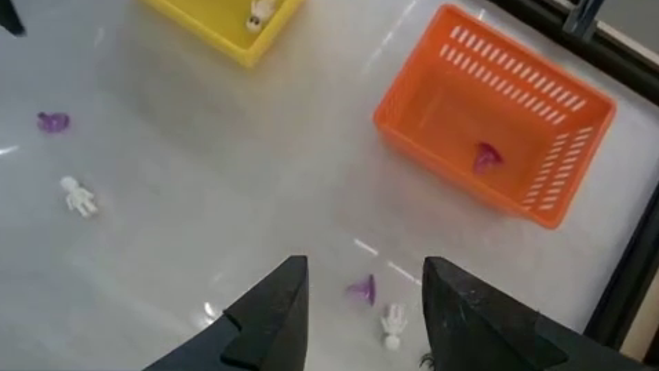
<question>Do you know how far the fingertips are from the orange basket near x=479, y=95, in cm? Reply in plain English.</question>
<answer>It measures 31.6cm.</answer>
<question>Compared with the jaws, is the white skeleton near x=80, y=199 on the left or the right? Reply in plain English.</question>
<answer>Left, no doubt.</answer>
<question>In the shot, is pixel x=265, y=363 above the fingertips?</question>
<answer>No.</answer>
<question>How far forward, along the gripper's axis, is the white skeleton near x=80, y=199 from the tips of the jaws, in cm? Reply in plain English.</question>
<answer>Around 22.5cm forward.</answer>
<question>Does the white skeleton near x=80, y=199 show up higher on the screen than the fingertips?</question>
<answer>Yes.</answer>
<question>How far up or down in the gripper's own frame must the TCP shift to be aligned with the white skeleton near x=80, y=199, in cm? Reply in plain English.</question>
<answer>Move 5.9cm down.</answer>
